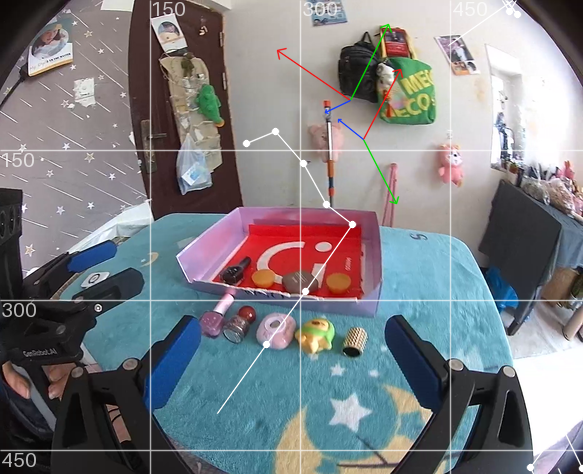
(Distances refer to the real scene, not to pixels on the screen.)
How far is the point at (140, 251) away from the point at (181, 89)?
903 mm.
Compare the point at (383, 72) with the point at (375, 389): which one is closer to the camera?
The point at (375, 389).
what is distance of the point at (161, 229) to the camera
633 mm.
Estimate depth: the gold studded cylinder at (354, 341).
230 mm.
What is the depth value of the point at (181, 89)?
818 mm.
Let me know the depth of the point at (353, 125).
1113 mm.
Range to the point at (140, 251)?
520 mm.
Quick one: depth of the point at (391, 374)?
206 mm.
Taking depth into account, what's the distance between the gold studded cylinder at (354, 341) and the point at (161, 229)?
659 mm.
